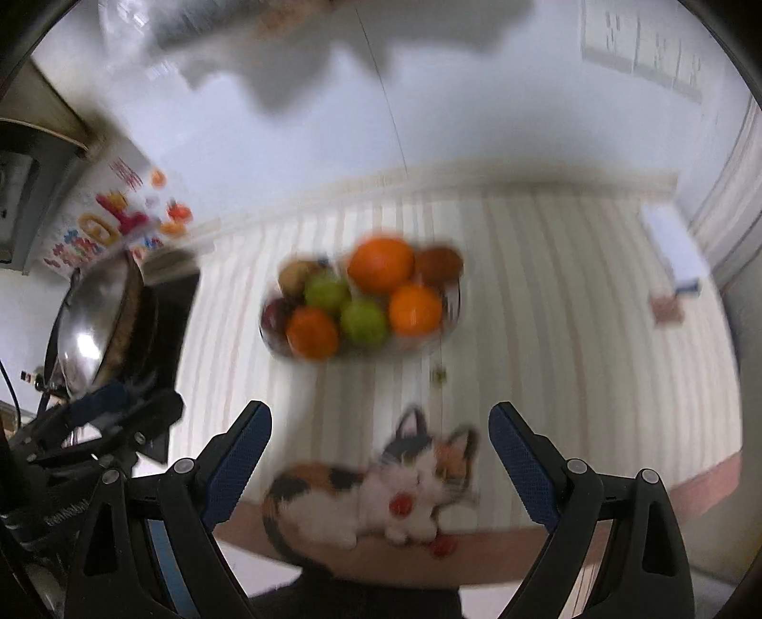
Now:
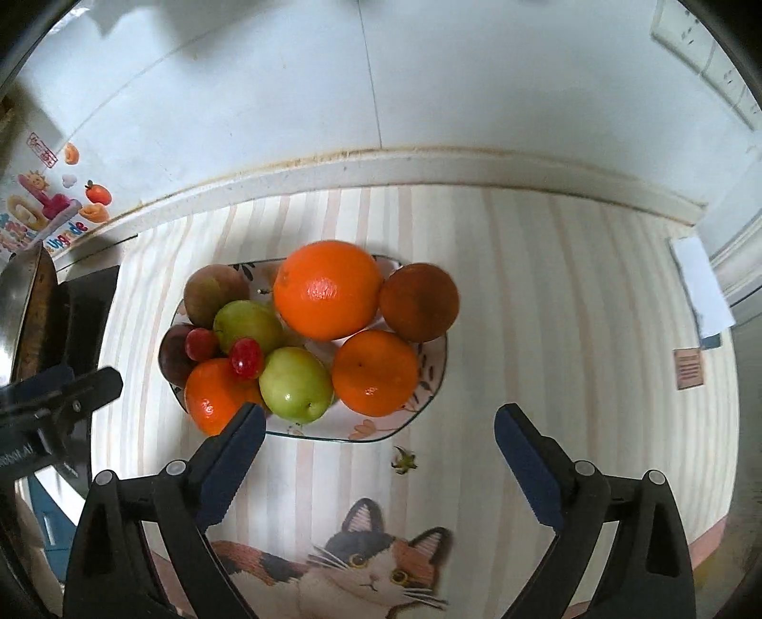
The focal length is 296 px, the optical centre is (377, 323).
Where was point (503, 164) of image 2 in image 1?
[494, 172]
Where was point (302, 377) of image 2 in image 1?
[369, 317]
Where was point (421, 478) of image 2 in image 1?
[451, 389]
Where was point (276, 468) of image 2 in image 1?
[348, 394]
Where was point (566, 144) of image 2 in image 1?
[538, 149]
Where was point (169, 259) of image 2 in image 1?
[250, 262]
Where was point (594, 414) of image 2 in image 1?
[578, 342]
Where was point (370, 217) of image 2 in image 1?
[404, 220]
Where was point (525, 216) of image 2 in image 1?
[514, 208]
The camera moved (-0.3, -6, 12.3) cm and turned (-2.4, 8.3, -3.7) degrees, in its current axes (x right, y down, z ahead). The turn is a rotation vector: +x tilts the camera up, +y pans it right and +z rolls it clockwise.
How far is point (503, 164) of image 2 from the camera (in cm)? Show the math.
Same point in image 1: (494, 172)
Lens distortion: too large to triangulate
Depth ≈ 27.1 cm
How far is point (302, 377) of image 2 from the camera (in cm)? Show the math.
Same point in image 1: (369, 317)
Lens distortion: small
Corrected for the turn = (369, 317) rotated by (2.4, -8.3, 3.7) degrees = (326, 302)
Parallax in y = 302 - 377 = -75 px
Pixels from centre = 302 - 323 = -21 px
Depth = (focal length * move down - pixels from centre * move ahead) / parallax = (296 * (-6) - (-21) * 12.3) / (-75) = (-1776 - (-258.3)) / (-75) = -1517.7 / (-75) = 20.2 cm
